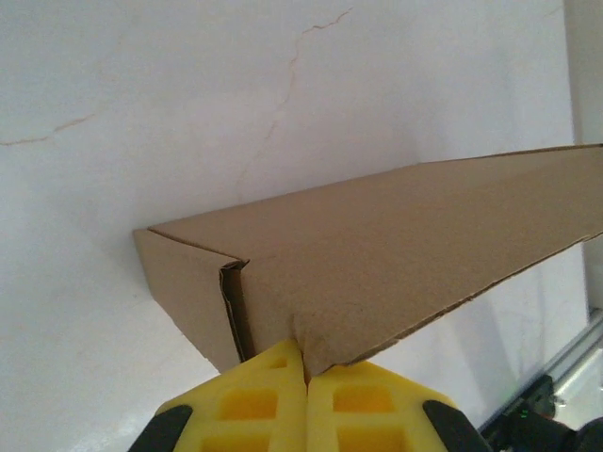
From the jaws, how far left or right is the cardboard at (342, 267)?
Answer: Right 10 mm
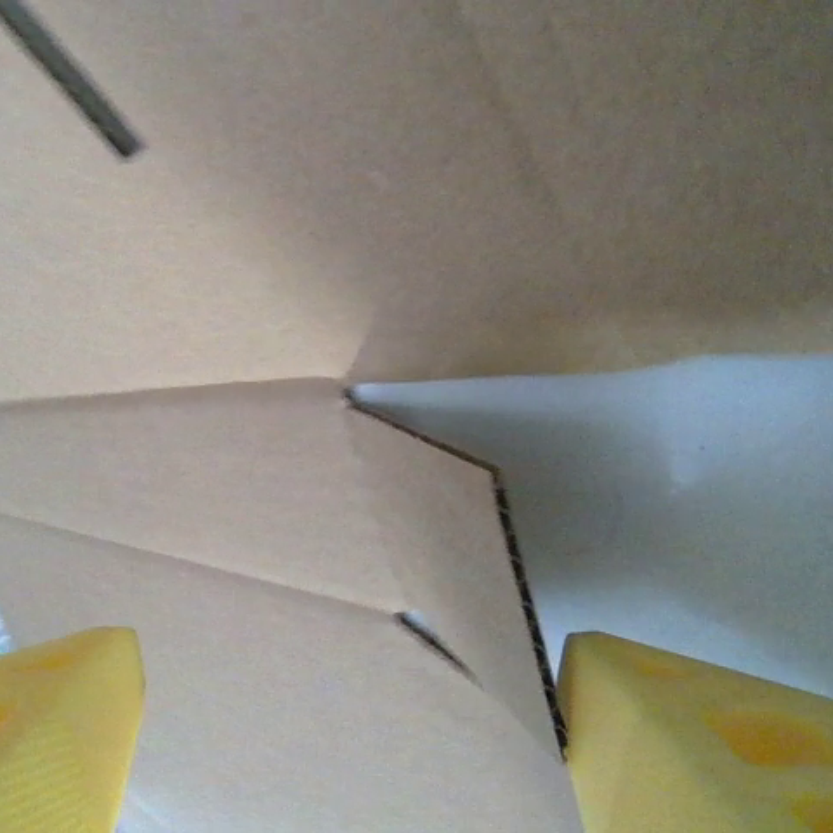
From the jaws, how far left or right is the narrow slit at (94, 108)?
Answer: Left 50 mm
